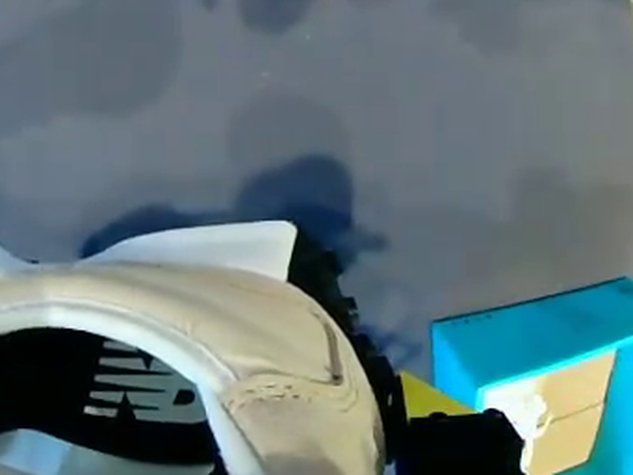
- Is the spot at pixel 307,89 more remote from the camera than the spot at pixel 461,314? True or false?
- false
- How far back from the lens is the spot at pixel 498,26 in cm?
- around 34.8 centimeters
- How much distance lies between the spot at pixel 461,314 and the spot at pixel 544,167, point to point in cm?
- around 19.6 centimeters
